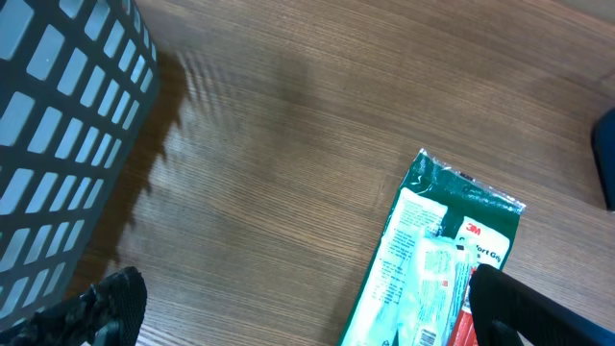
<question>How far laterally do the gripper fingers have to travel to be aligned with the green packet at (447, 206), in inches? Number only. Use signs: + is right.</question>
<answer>5.7</answer>
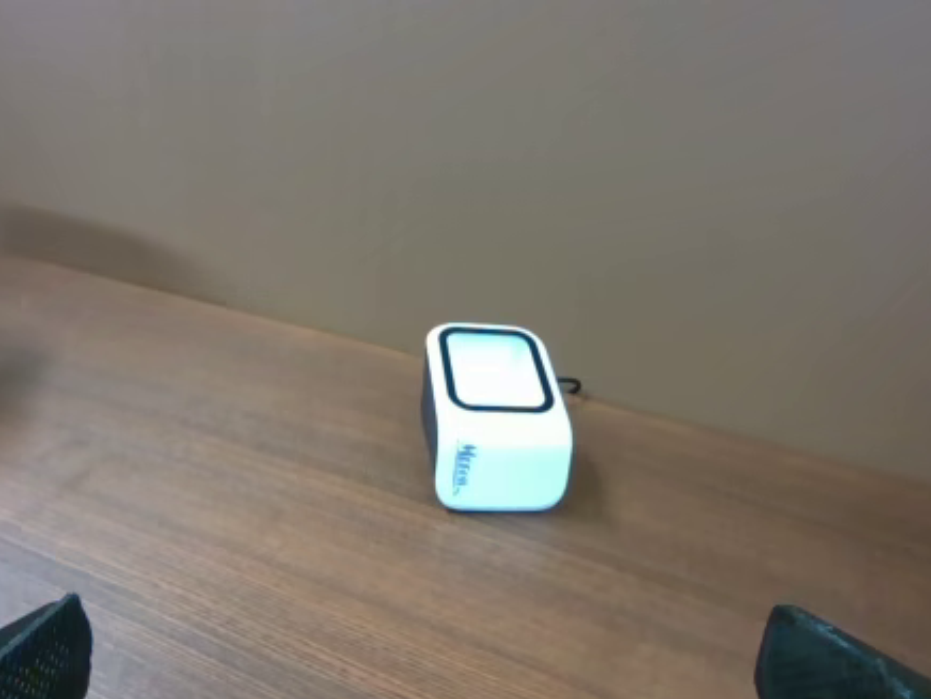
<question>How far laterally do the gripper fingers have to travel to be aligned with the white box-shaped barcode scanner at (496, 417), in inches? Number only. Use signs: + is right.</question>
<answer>1.7</answer>
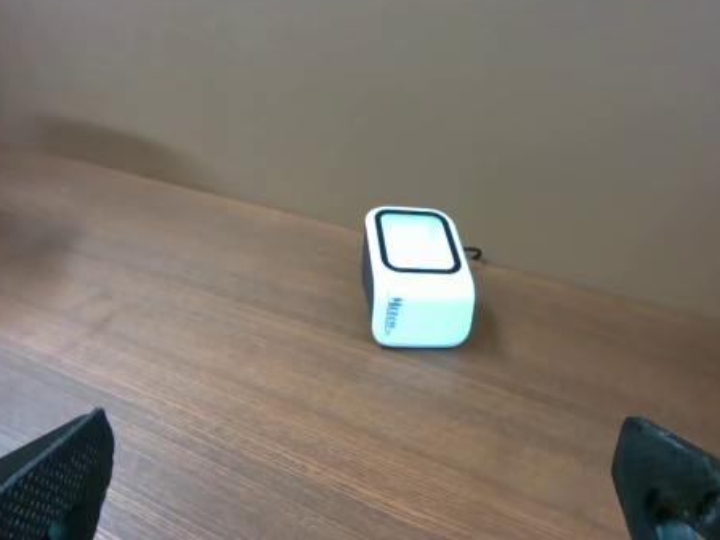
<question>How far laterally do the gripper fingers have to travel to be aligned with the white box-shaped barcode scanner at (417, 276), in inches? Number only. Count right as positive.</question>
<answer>1.7</answer>
